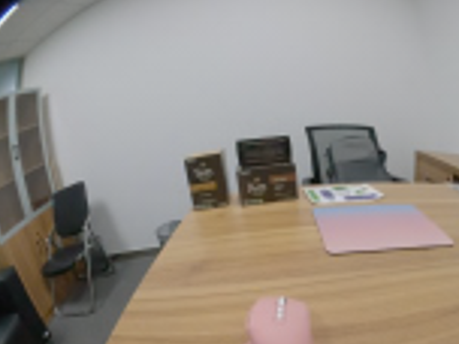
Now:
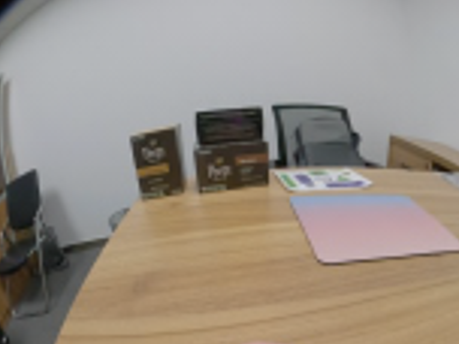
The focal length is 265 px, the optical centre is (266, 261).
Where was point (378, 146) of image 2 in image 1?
[406, 162]
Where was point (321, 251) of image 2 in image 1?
[330, 245]
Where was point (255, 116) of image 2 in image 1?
[284, 143]
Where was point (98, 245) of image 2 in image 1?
[145, 254]
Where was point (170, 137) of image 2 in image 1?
[216, 160]
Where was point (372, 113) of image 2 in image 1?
[400, 129]
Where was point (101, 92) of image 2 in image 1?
[144, 112]
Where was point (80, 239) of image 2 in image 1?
[126, 249]
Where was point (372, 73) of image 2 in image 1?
[397, 91]
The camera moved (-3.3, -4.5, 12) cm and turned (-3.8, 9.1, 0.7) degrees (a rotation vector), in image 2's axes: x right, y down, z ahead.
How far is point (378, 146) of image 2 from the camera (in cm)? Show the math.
Same point in image 1: (406, 162)
Lens distortion: too large to triangulate
Depth ≈ 171.5 cm
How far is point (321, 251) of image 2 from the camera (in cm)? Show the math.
Same point in image 1: (330, 245)
Lens distortion: small
Corrected for the turn = (330, 245) rotated by (3.8, -9.1, -0.7) degrees = (287, 227)
Shift in x = 287 - 321 = -34 px
Pixels from centre = 287 - 266 = 21 px
Depth = (focal length * move right - pixels from centre * move ahead) / shift = (265 * (-3.3) - 21 * 12) / (-34) = (-874.5 - 252) / (-34) = -1126.5 / (-34) = 33.1 cm
